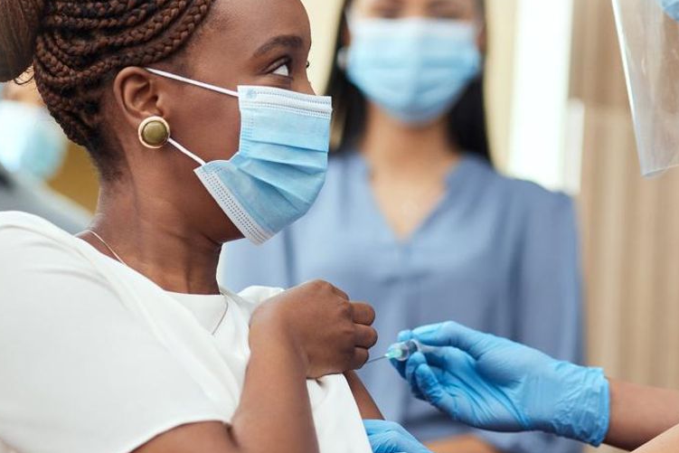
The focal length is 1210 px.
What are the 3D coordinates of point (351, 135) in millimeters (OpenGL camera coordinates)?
(25, 192, -2541)

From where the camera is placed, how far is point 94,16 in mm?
1227

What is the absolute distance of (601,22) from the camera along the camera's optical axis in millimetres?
3438

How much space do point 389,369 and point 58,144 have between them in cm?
198

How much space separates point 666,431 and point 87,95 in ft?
2.48

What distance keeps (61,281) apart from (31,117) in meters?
2.81

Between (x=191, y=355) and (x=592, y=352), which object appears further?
(x=592, y=352)

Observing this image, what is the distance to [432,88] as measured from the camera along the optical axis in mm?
2511

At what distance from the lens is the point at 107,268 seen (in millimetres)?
1132

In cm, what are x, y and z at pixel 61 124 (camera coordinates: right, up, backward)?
(-30, 11, -129)

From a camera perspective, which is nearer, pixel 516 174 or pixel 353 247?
pixel 353 247

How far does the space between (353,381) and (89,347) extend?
0.41 meters

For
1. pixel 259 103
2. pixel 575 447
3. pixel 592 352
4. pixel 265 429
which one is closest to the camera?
pixel 265 429

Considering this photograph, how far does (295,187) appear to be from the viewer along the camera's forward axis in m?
1.30

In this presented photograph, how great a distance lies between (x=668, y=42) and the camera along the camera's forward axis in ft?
5.17

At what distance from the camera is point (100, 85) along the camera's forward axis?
125cm

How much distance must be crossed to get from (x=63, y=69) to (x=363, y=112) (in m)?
1.34

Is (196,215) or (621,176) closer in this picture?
(196,215)

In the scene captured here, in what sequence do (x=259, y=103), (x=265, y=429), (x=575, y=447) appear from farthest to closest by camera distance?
(x=575, y=447)
(x=259, y=103)
(x=265, y=429)

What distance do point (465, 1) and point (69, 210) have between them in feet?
3.32

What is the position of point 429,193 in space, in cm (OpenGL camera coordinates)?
(18, 7, -243)

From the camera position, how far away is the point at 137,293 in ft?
3.77

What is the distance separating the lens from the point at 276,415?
104cm
